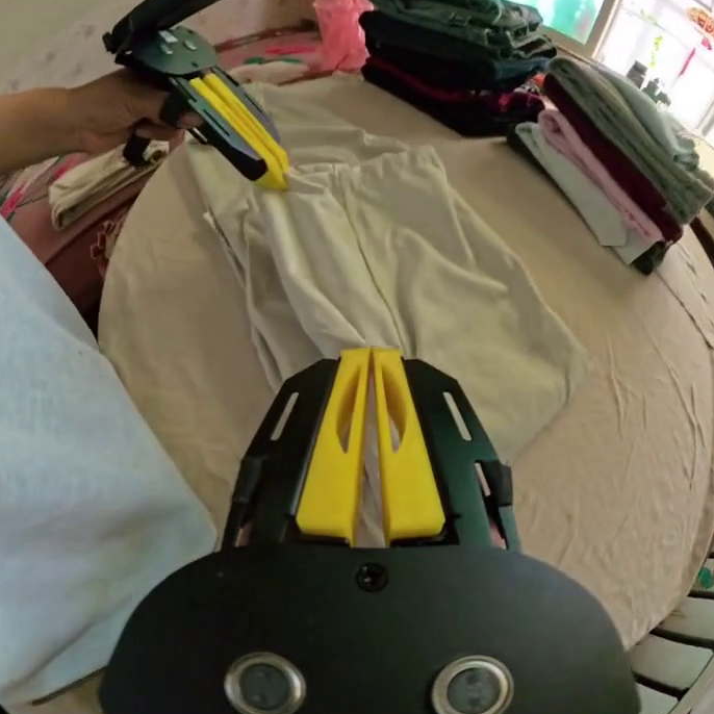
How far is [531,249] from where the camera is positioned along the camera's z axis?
13.33 inches

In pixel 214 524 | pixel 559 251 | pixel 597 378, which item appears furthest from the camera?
pixel 559 251

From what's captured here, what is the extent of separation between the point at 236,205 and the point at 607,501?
56.1 cm

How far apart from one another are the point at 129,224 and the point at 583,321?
2.160 feet

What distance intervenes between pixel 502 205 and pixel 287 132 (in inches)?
14.31

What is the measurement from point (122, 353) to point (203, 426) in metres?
0.141

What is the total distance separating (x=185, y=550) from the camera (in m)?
0.198

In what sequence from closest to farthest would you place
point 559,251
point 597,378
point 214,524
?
point 214,524, point 597,378, point 559,251

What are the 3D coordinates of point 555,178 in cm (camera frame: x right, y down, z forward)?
(34.7, -31.4, 38.2)

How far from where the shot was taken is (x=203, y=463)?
238mm

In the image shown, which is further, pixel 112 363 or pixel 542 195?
pixel 542 195

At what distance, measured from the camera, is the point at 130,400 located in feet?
0.818

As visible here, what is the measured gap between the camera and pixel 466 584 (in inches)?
1.65

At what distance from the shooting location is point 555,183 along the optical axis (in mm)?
403

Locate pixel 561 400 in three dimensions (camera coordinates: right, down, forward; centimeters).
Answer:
(21.0, 4.5, 25.4)

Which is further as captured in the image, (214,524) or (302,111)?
(302,111)

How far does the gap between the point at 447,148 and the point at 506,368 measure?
1.320 feet

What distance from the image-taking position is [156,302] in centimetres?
29.2

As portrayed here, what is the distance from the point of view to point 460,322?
274mm

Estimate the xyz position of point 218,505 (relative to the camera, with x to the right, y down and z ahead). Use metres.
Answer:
(-0.125, 0.132, 0.226)

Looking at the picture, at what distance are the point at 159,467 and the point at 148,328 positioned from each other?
0.156 metres

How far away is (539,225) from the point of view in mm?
358

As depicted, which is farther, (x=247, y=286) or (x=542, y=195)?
(x=542, y=195)
